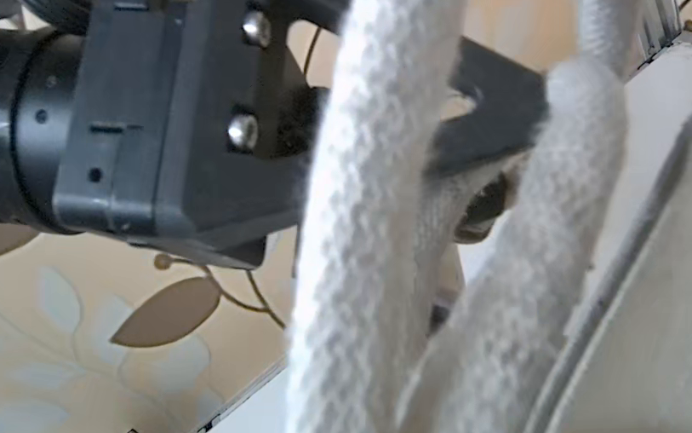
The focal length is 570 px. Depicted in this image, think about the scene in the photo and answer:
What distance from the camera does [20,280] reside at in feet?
1.80

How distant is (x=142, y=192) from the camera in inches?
4.72

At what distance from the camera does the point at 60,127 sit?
0.493 feet

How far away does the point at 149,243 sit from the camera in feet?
0.42

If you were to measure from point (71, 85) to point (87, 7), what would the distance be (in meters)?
0.02

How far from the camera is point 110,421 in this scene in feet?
2.08

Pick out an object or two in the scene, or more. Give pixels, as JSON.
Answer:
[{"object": "handle", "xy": [363, 300]}]

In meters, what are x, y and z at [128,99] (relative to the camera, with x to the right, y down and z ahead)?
(-0.046, -0.024, 0.124)

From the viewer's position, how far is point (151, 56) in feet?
0.41

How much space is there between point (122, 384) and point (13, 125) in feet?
1.72

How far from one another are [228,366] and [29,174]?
524 millimetres

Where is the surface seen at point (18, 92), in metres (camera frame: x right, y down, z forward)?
(-0.085, -0.031, 0.152)

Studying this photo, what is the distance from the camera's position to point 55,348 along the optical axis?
0.58 metres

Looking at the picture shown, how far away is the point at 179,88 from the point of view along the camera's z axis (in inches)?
4.71
